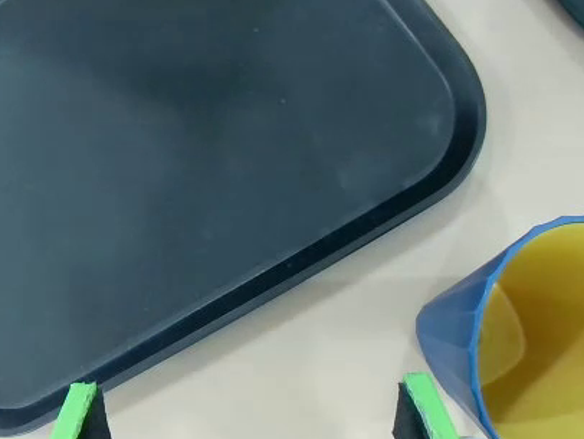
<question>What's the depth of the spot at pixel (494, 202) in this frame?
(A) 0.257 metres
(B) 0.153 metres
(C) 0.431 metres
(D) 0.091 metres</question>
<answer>(A)</answer>
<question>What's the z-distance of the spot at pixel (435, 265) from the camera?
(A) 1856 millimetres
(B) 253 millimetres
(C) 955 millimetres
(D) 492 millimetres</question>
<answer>(B)</answer>
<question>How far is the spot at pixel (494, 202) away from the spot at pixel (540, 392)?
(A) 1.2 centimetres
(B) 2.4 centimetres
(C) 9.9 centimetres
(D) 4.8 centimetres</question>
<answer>(C)</answer>
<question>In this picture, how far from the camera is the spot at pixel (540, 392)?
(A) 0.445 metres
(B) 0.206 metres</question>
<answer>(B)</answer>
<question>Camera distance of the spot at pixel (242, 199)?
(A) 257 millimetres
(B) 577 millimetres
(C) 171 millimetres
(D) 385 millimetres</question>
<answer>(A)</answer>
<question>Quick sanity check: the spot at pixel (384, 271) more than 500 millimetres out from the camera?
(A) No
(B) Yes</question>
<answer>(A)</answer>
